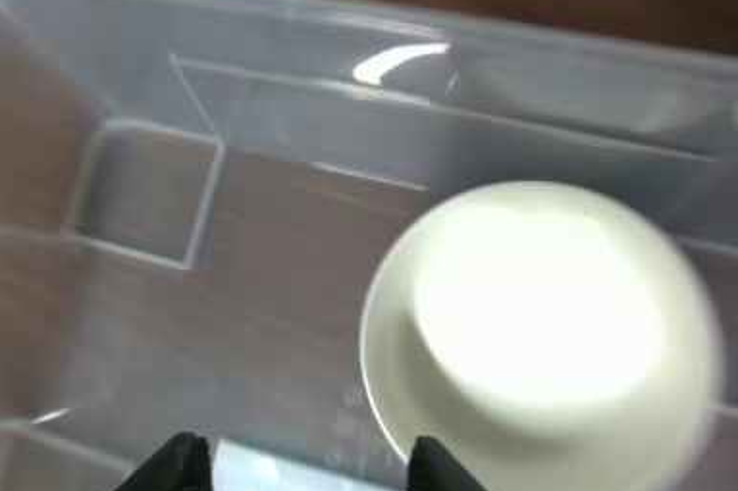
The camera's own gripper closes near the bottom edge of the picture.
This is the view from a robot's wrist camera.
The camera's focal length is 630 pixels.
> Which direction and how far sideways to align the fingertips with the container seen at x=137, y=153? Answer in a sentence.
I'd say 9.0cm left.
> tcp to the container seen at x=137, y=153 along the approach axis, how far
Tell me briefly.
About 25.9cm.
